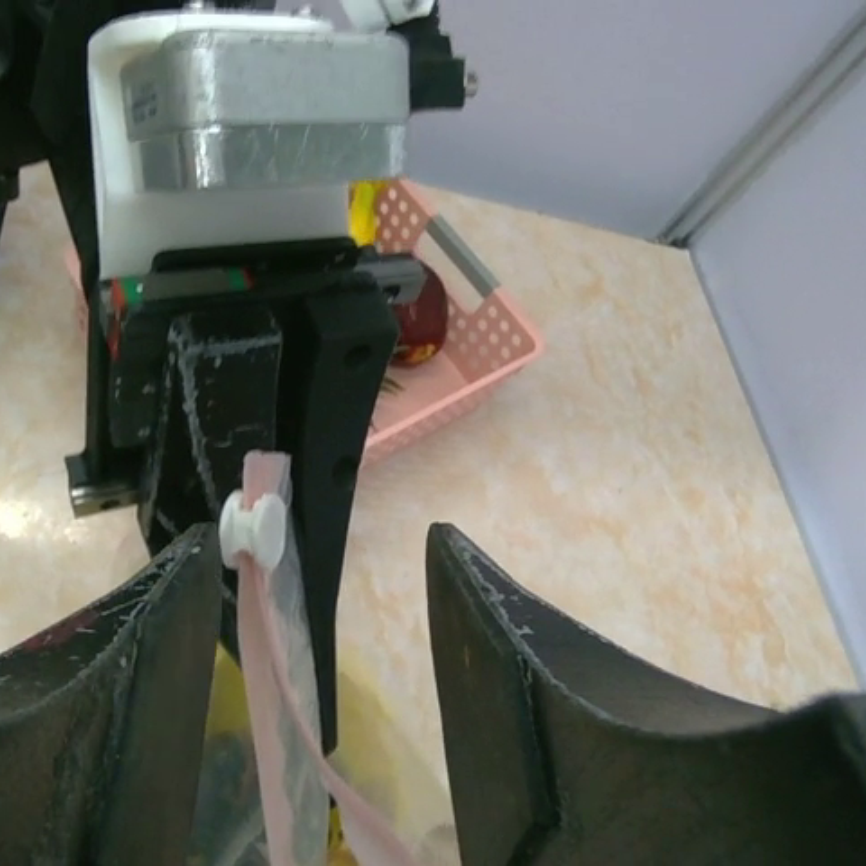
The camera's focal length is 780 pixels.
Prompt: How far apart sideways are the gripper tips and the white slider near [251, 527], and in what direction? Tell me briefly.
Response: From here, 0.016m to the left.

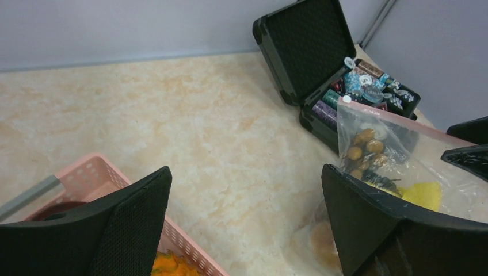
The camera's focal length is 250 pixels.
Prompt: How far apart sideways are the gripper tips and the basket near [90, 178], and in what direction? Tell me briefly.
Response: From here, 0.254m to the left.

